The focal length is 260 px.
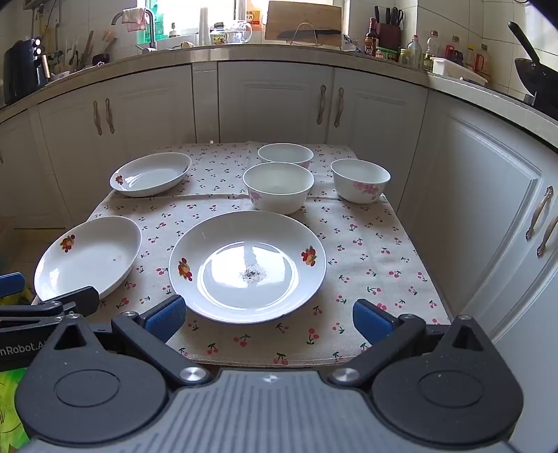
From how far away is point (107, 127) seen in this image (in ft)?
2.60

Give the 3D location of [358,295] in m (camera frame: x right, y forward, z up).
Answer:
(0.105, 0.291, -0.067)

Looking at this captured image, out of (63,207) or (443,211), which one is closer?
(443,211)

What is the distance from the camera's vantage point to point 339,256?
0.34 m

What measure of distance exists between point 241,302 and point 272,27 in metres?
1.23

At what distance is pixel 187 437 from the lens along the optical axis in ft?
0.12

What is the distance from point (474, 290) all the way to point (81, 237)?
3.106 ft

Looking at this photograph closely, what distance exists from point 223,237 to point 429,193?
0.83 m

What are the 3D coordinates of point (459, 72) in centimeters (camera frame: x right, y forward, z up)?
(72.5, 63.9, 63.8)

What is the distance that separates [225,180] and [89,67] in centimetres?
129.5

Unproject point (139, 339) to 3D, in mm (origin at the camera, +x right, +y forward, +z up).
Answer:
(-40, 68, -31)

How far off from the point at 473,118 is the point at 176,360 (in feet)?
2.86

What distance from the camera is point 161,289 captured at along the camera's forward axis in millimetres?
294

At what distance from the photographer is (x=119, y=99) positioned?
733 mm

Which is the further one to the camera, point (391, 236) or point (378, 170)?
point (378, 170)

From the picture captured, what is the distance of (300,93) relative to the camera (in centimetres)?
77.5

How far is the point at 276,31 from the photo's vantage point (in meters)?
0.92

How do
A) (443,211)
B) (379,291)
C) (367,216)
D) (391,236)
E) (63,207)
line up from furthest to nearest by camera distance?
(63,207)
(443,211)
(367,216)
(391,236)
(379,291)

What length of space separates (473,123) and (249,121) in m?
0.74

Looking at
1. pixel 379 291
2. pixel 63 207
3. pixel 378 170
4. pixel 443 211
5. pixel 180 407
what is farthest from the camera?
pixel 63 207

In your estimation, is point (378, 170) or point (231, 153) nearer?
point (378, 170)

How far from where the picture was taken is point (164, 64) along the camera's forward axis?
0.65 metres

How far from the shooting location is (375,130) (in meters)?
0.84
